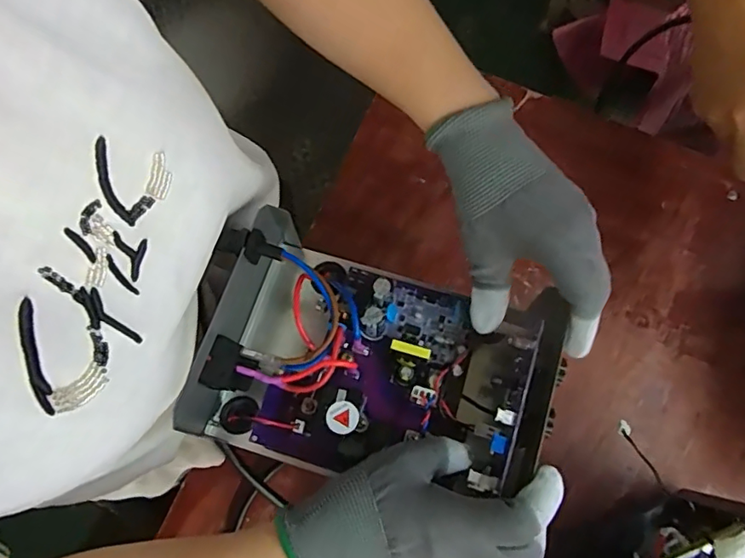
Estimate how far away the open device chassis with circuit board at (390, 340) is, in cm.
35.5
